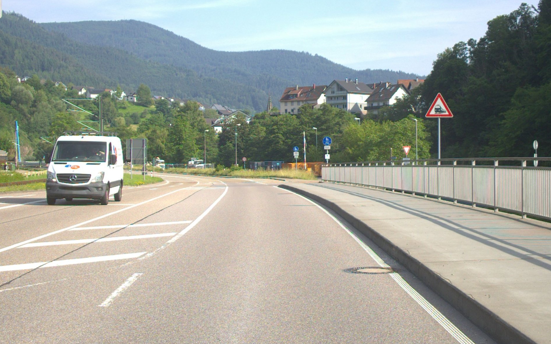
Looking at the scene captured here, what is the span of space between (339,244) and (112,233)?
484cm

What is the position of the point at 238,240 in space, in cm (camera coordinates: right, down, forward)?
(-68, 123, 1835)

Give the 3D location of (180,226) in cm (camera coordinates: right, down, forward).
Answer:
(-208, 118, 2202)

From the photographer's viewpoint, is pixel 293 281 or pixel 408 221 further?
pixel 408 221

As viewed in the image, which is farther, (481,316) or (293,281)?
(293,281)

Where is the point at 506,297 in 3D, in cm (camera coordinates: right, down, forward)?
(222, 120, 967)

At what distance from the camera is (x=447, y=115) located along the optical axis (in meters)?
30.5

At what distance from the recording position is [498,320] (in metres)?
8.58

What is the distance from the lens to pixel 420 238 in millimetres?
16304

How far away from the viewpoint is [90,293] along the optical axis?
36.4 ft

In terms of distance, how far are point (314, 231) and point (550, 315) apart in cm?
1212

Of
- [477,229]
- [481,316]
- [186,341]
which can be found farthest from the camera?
[477,229]

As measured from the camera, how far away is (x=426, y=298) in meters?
10.9

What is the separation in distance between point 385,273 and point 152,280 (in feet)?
10.2

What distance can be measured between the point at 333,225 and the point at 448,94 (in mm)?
9864

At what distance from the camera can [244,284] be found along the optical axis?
1194 cm

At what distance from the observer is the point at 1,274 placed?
12854 millimetres

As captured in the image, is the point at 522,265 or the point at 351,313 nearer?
the point at 351,313

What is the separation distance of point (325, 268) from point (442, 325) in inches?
187

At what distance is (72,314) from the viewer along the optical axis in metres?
9.65

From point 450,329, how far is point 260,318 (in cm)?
178

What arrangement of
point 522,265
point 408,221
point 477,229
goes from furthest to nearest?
point 408,221 > point 477,229 > point 522,265

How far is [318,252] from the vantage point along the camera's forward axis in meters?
16.2
